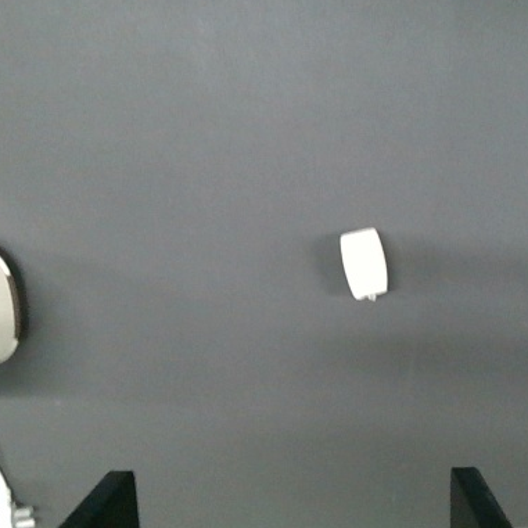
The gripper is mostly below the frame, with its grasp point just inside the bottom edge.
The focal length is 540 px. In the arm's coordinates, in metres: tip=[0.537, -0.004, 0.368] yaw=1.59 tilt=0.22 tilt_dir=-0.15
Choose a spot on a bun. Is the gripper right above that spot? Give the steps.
Bun: at (363, 265)
Going straight down, the gripper lands at: (332, 249)
Gap right in the picture: about 0.030 m
Gap up in the picture: about -0.009 m
Picture right, in the arm's axes = (cos(yaw), sin(yaw)) = (cos(1.59), sin(1.59)) = (-0.019, 1.000)
Picture up, in the arm's axes = (-sin(yaw), cos(yaw)) = (-1.000, -0.019)
Move = gap right * picture right + gap up * picture up = 0.030 * (-0.019, 1.000) + (-0.009) * (-1.000, -0.019) = (0.008, 0.030) m
Goal = tip + move = (0.537, -0.004) + (0.008, 0.030) = (0.545, 0.026) m
Distance to move = sqrt(0.008^2 + 0.030^2) = 0.031 m
Lined up (within 0.02 m)? 0.031 >= 0.02, so no
